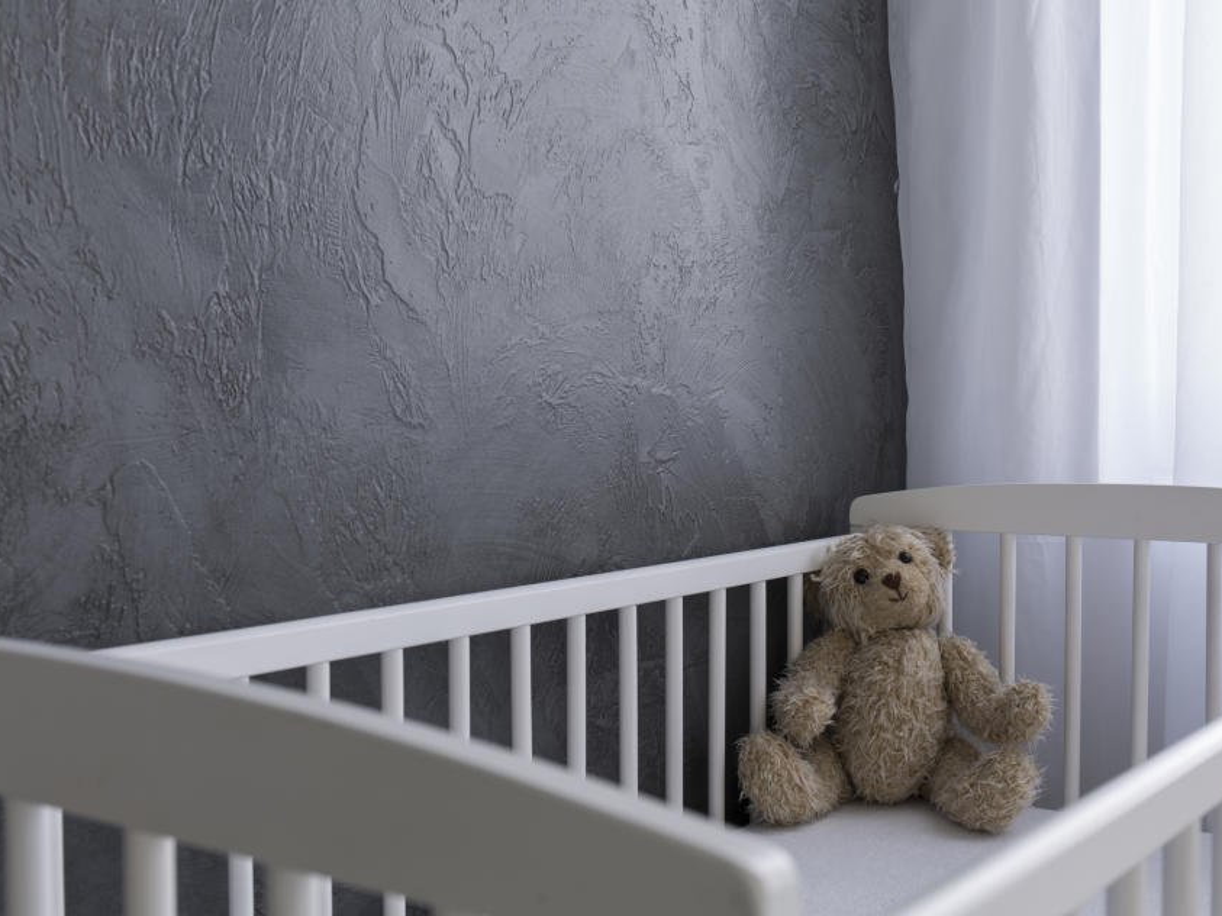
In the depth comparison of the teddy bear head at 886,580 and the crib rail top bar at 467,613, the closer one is the crib rail top bar.
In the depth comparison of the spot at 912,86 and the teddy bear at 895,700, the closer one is the teddy bear at 895,700.
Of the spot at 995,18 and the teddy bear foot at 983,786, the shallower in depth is the teddy bear foot at 983,786.
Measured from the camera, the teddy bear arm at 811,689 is 1.96 m away.
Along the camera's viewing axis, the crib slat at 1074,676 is 2.07 m out.
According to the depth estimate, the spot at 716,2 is 2.07 m from the camera.
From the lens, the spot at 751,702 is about 2.04 m away.
